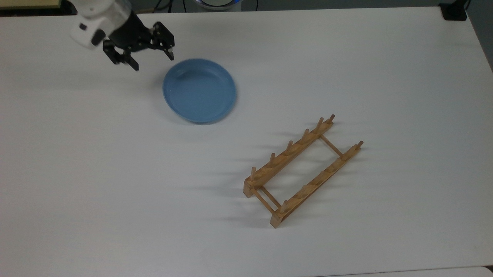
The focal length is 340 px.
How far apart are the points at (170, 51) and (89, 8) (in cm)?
21.7
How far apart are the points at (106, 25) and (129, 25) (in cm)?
5.2
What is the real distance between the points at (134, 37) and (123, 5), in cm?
7.2
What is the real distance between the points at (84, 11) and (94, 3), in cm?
2.8
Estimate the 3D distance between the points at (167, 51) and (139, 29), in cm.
9.7
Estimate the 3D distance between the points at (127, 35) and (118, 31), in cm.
2.2
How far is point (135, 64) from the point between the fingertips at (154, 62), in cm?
4.5
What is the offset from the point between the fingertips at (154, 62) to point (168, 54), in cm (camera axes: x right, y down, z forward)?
4.1, -1.0, -3.1
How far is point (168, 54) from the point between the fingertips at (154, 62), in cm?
5.6
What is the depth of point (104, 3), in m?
0.615
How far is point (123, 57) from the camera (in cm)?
79.2
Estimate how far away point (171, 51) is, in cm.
80.4
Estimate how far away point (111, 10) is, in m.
0.631
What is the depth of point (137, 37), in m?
0.714
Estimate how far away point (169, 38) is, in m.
0.775
